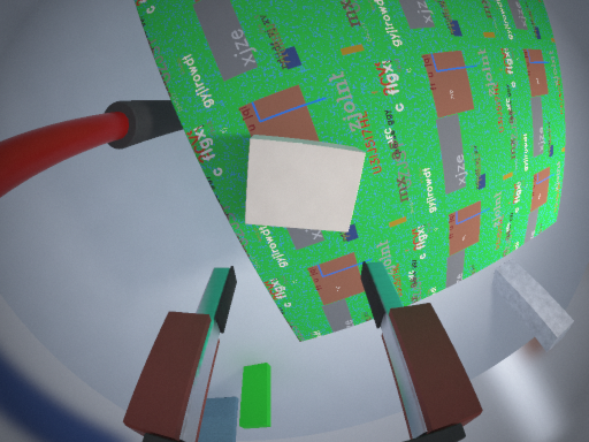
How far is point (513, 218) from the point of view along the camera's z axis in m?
0.50

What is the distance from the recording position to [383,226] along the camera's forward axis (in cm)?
47.9

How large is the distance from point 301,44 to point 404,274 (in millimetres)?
533

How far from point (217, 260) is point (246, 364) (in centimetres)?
114.9

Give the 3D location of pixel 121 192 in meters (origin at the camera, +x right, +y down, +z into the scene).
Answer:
(-0.979, -0.159, 1.139)

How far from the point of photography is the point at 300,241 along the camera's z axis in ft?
1.58

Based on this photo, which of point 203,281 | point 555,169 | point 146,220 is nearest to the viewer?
point 555,169

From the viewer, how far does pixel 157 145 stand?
1.05 meters

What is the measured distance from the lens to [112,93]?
896mm

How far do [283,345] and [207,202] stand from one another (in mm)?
1271

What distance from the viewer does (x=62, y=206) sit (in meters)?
1.13

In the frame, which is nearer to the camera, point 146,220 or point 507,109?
point 507,109

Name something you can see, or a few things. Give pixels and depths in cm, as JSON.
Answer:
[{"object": "box", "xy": [301, 183], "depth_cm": 37.1}]

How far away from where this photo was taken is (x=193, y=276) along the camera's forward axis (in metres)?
1.41

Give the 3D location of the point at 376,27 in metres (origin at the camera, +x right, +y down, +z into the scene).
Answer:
(0.140, -0.330, 0.309)

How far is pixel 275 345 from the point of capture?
5.763ft

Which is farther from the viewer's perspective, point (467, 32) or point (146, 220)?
point (146, 220)

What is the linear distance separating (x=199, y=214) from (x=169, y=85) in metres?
0.96
